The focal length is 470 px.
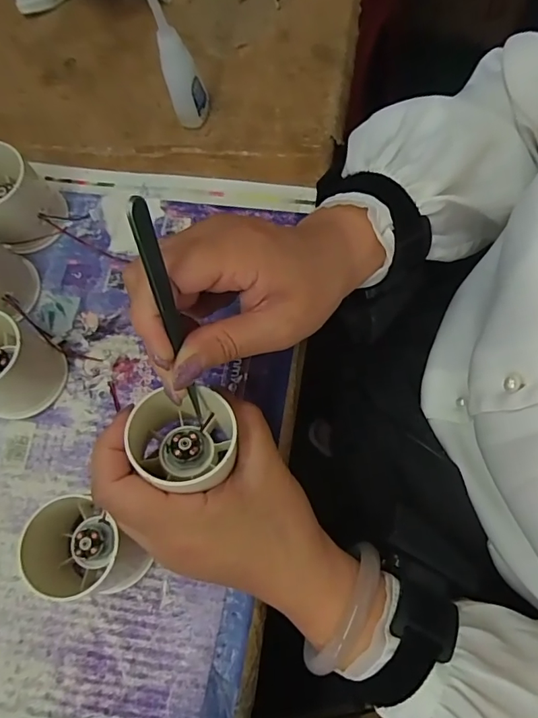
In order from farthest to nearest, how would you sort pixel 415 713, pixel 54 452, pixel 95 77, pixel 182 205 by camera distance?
pixel 95 77 > pixel 182 205 > pixel 54 452 > pixel 415 713

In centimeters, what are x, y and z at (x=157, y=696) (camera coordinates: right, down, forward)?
(-6.0, 18.8, 26.3)

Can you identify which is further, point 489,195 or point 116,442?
point 489,195

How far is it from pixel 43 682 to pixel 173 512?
5.85 inches

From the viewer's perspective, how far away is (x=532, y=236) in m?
0.22

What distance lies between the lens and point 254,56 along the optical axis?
15.33 inches

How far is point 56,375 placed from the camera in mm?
323

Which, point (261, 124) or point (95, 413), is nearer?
point (95, 413)

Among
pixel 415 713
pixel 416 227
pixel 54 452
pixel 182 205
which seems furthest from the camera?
pixel 182 205

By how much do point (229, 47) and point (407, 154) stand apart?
0.21 meters

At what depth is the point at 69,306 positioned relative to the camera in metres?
0.34

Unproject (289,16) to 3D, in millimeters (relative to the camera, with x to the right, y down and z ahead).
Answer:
(19, -281, 393)

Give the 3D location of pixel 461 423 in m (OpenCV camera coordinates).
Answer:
(0.130, 0.043, 0.302)

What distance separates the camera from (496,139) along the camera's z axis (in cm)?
28.2

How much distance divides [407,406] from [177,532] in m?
0.18

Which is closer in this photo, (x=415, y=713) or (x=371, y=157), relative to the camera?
(x=415, y=713)

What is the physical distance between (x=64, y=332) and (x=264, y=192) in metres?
0.17

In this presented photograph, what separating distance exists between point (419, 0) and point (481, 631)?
1385mm

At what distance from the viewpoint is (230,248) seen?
0.665ft

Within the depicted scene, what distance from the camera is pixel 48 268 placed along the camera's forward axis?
35.3 centimetres

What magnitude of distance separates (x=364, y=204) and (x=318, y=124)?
0.450 ft

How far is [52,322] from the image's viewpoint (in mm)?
338

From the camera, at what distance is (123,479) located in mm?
219
